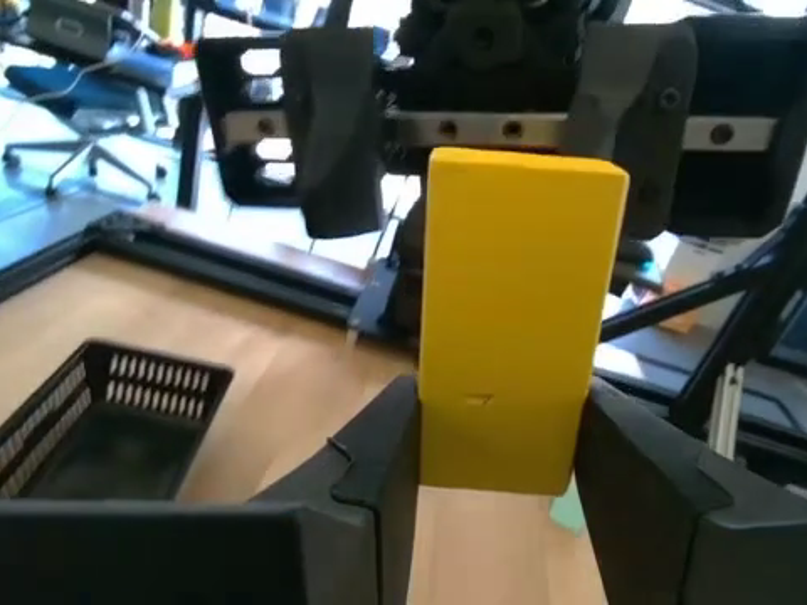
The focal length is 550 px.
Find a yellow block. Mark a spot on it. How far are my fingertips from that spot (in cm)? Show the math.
Where the fingertips would meet: pixel (495, 402), depth ≈ 11.0 cm
Yellow block: pixel (525, 210), depth ≈ 8.5 cm
Forward = object depth - fingertip depth = 8.5 - 11.0 = -2.5 cm
Right of the fingertips ≈ 0.2 cm
Down from the fingertips ≈ -3.4 cm
Distance = sqrt(forward^2 + right^2 + down^2) = sqrt((-2.5)^2 + 0.2^2 + (-3.4)^2) = 4.2 cm
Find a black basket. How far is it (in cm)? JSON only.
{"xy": [98, 442], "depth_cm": 40.6}
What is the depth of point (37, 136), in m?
2.915
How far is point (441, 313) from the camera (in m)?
0.091
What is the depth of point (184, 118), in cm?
212.8
